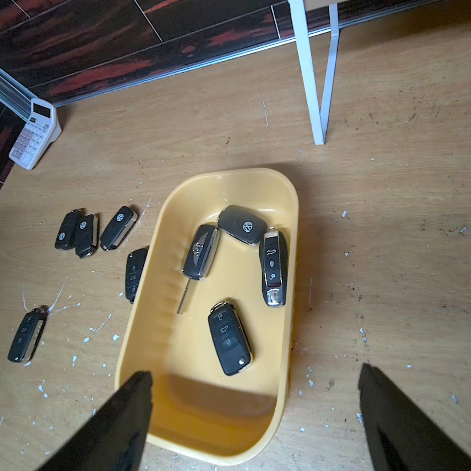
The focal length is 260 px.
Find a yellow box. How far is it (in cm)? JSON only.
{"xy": [217, 414], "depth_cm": 26.5}
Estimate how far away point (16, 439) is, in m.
0.338
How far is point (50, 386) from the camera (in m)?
0.351
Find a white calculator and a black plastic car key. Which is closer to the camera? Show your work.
White calculator: at (41, 130), depth ≈ 60.9 cm
Black plastic car key: at (120, 224), depth ≈ 40.5 cm
Depths: 40.5 < 60.9
Closer: black plastic car key
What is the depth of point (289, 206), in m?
0.289
